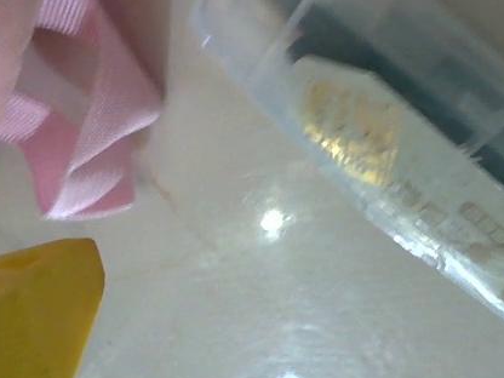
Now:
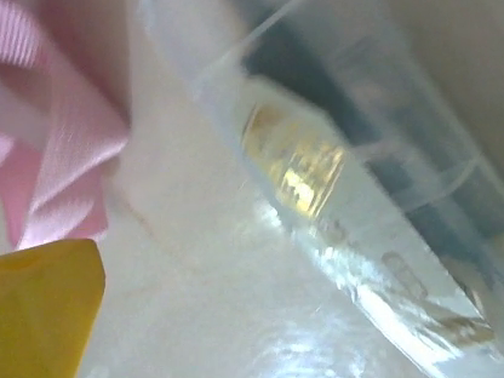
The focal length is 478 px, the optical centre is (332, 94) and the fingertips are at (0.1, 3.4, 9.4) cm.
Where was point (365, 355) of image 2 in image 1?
[380, 333]
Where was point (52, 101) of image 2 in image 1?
[98, 65]
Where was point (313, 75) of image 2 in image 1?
[352, 45]
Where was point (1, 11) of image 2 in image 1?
out of view
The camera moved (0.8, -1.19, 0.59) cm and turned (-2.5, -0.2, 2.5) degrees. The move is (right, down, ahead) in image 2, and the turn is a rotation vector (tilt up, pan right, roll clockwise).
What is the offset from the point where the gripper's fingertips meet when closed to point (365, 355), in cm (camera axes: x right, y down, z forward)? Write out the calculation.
In image 1: (380, 333)
Lens distortion: small
With the camera's turn undone = (380, 333) rotated by (2.5, 0.2, -2.5) degrees = (390, 305)
Disparity in y = 305 - 355 = -50 px
Pixels from centre = 305 - 94 = 211 px
Depth = (focal length * move down - pixels from centre * move ahead) / disparity = (478 * (-1.19) - 211 * 0.59) / (-50) = (-568.82 - 124.49) / (-50) = -693.31 / (-50) = 13.9 cm
Right of the camera = (x - centre x) * depth / focal length = (365 - 332) * 13.9 / 478 = 1.0 cm
Down from the camera = (y - centre y) * depth / focal length = (355 - 94) * 13.9 / 478 = 7.6 cm
Offset = (right, down, depth) - fingertips = (1.0, 7.6, 13.9) - (0.1, 3.4, 9.4) = (0.9, 4.2, 4.5) cm
Between the fingers? no
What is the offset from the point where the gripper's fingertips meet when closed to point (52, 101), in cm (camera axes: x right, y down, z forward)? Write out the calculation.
In image 1: (98, 65)
Lens distortion: small
With the camera's turn undone = (98, 65) rotated by (2.5, 0.2, -2.5) degrees = (98, 54)
Disparity in y = 54 - 101 = -47 px
Pixels from centre = 54 - 94 = -40 px
Depth = (focal length * move down - pixels from centre * move ahead) / disparity = (478 * (-1.19) - (-40) * 0.59) / (-47) = (-568.82 - (-23.6)) / (-47) = -545.22 / (-47) = 11.6 cm
Right of the camera = (x - centre x) * depth / focal length = (52 - 332) * 11.6 / 478 = -6.8 cm
Down from the camera = (y - centre y) * depth / focal length = (101 - 94) * 11.6 / 478 = 0.2 cm
Offset = (right, down, depth) - fingertips = (-6.8, 0.2, 11.6) - (0.1, 3.4, 9.4) = (-6.9, -3.2, 2.2) cm
Between the fingers? no
